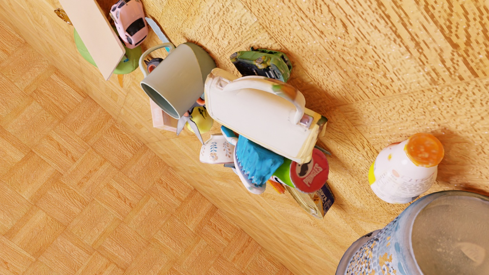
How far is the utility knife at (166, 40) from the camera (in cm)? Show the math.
Edges: (149, 17), (203, 99)
Physical span parallel to the image plane ≈ 18.6 cm
Span in pixels = √((203 − 149)² + (99 − 17)²) = 98 px
Focal length ≈ 350 px
Distance from the camera = focal length × physical span / span in pixels = 350 × 18.6 / 98 = 66.4 cm
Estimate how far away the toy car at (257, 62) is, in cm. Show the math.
Edges: (229, 58), (292, 68)
Physical span parallel to the image plane ≈ 8.0 cm
Span in pixels = √((292 − 229)² + (68 − 58)²) = 64 px
Distance from the camera = focal length × physical span / span in pixels = 350 × 8.0 / 64 = 43.8 cm
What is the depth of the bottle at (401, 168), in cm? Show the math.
Edges: (368, 170), (437, 170)
Physical span parallel to the image plane ≈ 7.5 cm
Span in pixels = 437 − 368 = 69 px
Distance from the camera = focal length × physical span / span in pixels = 350 × 7.5 / 69 = 38.0 cm
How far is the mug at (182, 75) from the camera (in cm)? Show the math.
Edges: (155, 103), (206, 51)
Physical span parallel to the image plane ≈ 11.9 cm
Span in pixels = √((206 − 155)² + (103 − 51)²) = 73 px
Distance from the camera = focal length × physical span / span in pixels = 350 × 11.9 / 73 = 57.1 cm
